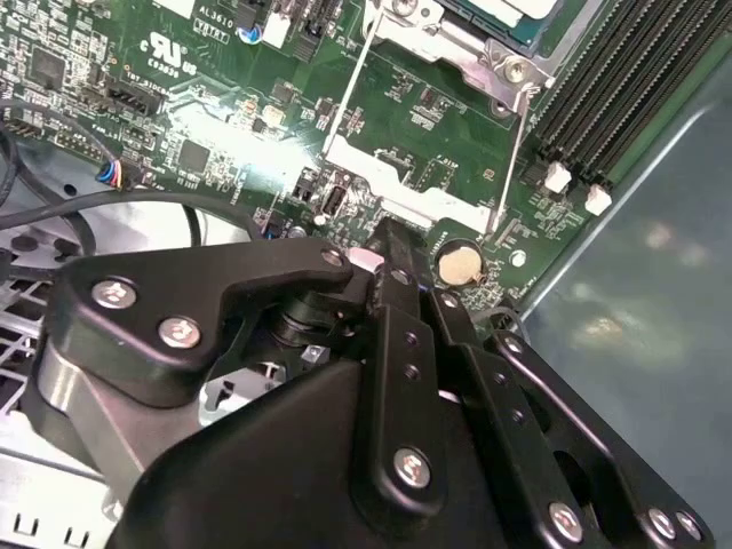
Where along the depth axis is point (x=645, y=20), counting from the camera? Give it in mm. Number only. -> 159
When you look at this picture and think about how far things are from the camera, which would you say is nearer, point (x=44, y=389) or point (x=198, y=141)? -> point (x=44, y=389)
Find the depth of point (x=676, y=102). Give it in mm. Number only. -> 174
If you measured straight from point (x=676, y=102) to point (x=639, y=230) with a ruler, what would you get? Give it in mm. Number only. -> 52
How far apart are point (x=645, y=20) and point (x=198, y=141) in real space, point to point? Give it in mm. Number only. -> 172
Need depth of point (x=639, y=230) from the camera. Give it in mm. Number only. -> 174
